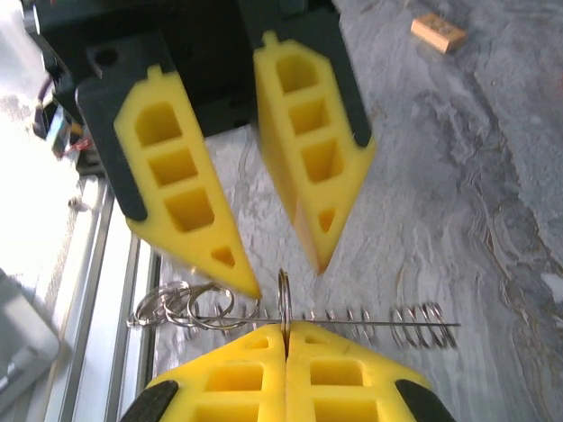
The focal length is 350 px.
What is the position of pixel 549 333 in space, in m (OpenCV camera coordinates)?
(0.181, 0.083, 0.235)

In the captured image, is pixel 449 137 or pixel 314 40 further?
pixel 449 137

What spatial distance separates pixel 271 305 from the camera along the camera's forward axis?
257 millimetres

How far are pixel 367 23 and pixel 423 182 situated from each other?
26.4 centimetres

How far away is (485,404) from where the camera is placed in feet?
0.704

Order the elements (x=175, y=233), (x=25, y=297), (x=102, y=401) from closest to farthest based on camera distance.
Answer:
(x=175, y=233), (x=102, y=401), (x=25, y=297)

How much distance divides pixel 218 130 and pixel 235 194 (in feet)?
0.547

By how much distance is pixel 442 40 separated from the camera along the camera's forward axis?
0.405m

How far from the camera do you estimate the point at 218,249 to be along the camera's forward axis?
0.301 feet

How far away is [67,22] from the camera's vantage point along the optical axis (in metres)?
0.089

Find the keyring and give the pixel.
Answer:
[285,303]

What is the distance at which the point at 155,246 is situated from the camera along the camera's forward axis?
91mm

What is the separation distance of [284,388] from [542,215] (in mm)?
310

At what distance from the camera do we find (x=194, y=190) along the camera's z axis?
9.1 centimetres

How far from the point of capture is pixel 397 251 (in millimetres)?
275

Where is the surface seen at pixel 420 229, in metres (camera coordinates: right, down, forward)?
(0.112, 0.015, 0.284)

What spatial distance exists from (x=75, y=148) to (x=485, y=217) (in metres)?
0.380

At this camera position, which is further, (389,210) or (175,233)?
(389,210)
